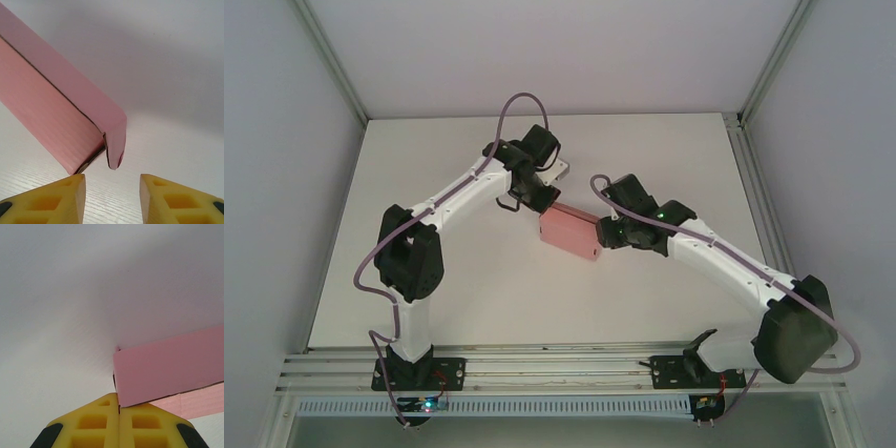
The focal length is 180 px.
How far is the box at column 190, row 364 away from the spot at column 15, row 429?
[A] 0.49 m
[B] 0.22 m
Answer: B
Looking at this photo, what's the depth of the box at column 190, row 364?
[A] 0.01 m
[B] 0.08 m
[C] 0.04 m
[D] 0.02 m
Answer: B
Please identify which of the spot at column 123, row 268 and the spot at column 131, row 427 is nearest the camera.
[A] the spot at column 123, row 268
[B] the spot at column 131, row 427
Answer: B
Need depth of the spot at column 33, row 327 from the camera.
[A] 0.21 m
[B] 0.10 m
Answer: A
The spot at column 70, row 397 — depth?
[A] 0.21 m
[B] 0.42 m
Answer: A
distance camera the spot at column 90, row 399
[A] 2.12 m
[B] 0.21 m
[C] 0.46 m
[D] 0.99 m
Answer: B
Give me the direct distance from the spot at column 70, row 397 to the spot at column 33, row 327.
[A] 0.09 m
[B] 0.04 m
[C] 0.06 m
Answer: A
